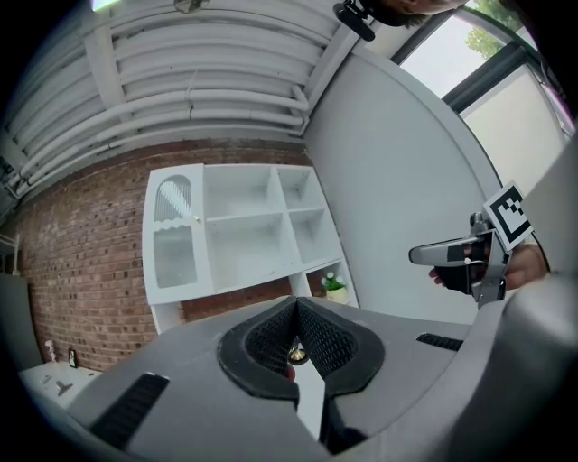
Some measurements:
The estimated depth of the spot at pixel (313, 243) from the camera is 40.0 inches.
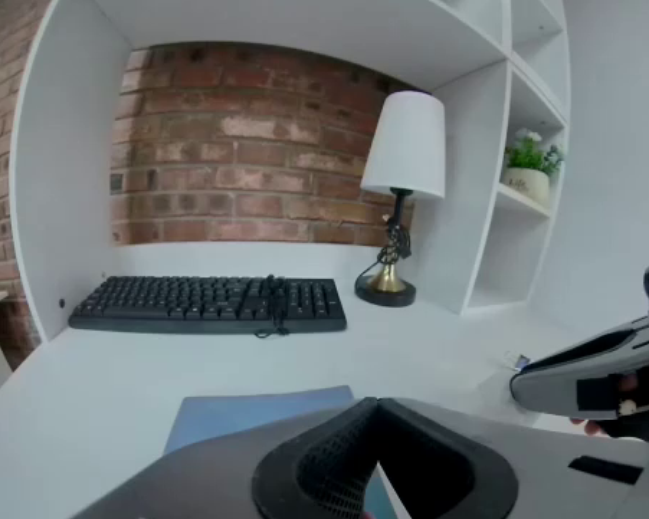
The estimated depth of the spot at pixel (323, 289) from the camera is 14.1 inches.
